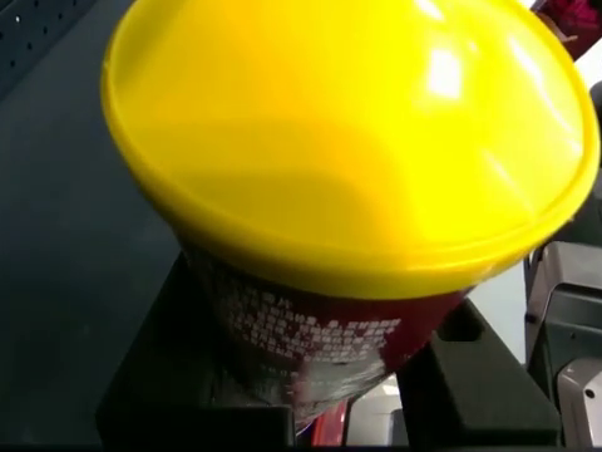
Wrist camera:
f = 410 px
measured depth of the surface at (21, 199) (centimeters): 26.9
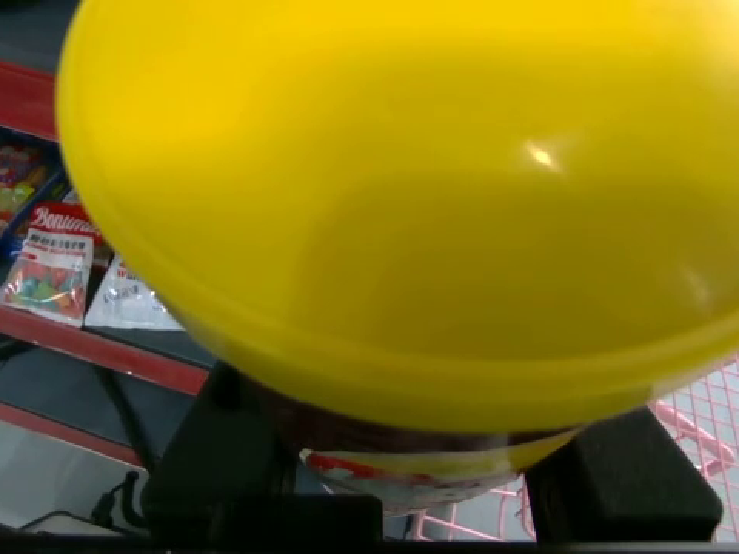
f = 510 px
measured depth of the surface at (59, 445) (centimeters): 103.4
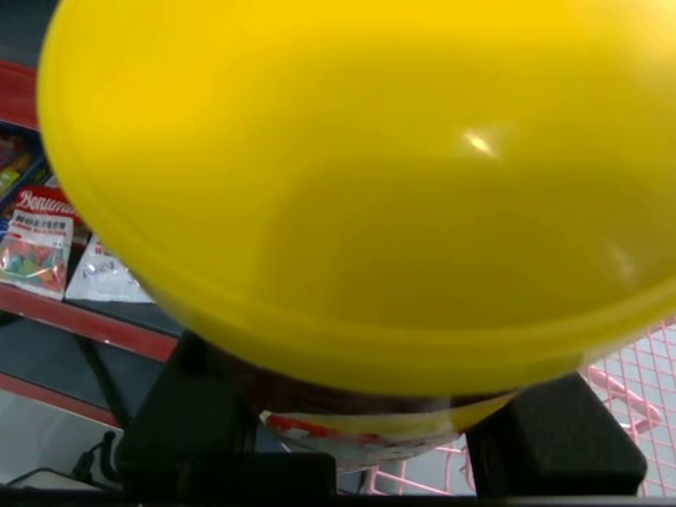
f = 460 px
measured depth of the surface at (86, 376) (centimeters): 97.8
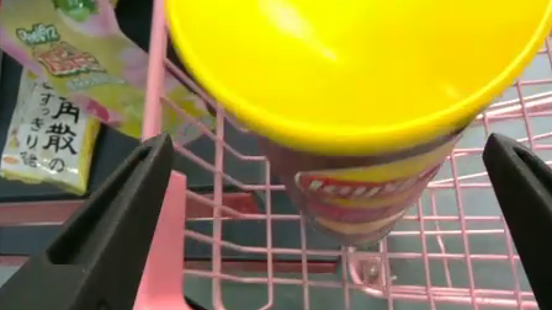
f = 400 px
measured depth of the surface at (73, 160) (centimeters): 46.7
